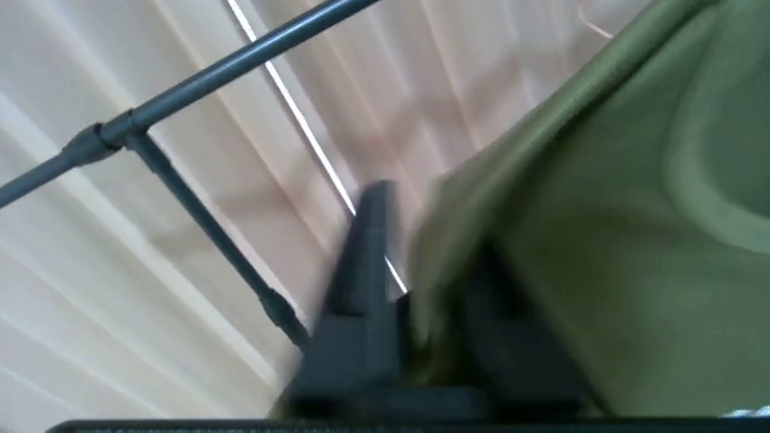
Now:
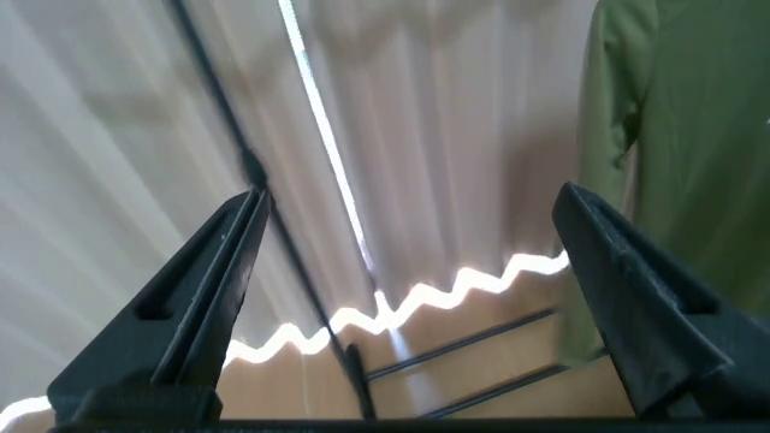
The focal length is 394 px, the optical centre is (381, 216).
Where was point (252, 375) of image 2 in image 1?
out of view
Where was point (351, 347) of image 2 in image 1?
out of view
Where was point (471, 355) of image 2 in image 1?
out of view
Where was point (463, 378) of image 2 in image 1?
out of view
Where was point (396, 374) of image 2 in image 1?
out of view
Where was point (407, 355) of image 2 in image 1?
out of view
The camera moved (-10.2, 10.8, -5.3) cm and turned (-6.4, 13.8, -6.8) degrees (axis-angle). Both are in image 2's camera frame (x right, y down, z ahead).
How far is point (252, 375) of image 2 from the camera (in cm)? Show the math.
Same point in image 1: out of view, so can't triangulate
Estimated depth ≈ 115.6 cm
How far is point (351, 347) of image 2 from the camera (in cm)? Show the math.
Same point in image 1: out of view, so can't triangulate
Estimated depth ≈ 116.4 cm
